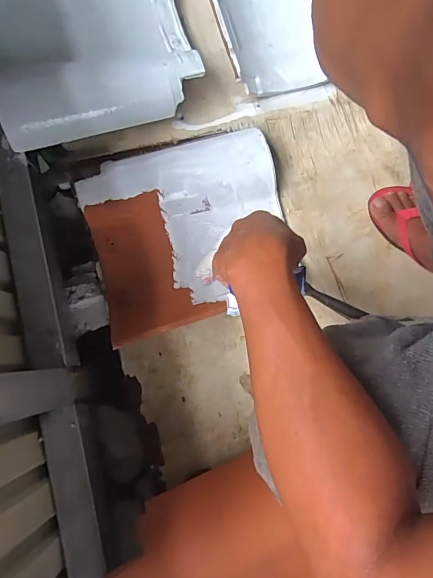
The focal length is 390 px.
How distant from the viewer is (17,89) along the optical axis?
2.061 feet

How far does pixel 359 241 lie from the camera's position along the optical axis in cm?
68.0

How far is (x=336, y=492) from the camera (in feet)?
0.78

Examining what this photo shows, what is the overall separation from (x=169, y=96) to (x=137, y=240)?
0.788 feet

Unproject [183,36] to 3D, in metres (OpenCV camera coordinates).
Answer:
(-0.058, -0.453, 0.681)

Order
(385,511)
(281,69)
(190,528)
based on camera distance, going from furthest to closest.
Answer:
(281,69) > (190,528) > (385,511)

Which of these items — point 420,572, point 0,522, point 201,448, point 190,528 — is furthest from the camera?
point 201,448

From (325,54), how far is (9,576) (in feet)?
1.85

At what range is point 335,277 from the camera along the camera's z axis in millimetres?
665

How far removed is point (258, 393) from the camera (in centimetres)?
28.5

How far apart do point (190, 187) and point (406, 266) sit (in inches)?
16.18

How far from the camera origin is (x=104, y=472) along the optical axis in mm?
605

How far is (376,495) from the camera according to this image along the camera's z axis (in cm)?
23.3

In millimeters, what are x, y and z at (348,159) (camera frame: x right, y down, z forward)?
(254, -248, 713)

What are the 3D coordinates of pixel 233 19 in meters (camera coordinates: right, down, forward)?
(0.031, -0.488, 0.677)

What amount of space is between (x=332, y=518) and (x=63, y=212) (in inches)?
26.10

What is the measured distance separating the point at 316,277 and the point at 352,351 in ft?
1.08

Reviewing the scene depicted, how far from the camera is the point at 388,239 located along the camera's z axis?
2.237 feet

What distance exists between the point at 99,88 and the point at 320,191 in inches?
16.01

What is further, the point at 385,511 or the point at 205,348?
the point at 205,348

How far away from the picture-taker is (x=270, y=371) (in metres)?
0.28

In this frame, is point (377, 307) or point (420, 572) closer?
point (420, 572)

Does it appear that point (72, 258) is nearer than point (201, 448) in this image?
No
